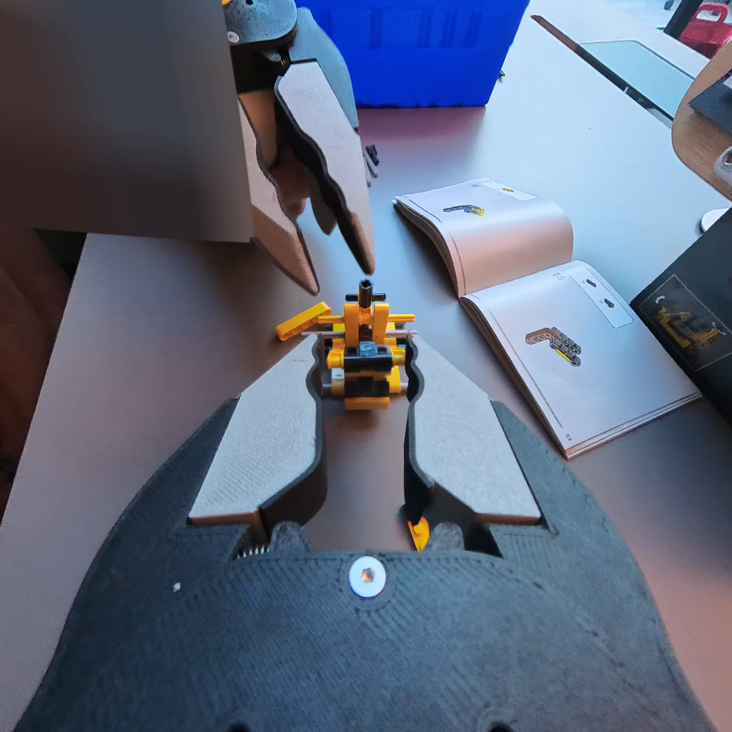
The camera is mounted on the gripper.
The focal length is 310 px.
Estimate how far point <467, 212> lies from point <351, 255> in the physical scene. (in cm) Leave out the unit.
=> 9.2
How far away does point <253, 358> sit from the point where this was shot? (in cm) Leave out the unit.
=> 19.4
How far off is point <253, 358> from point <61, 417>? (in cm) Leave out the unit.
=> 10.8
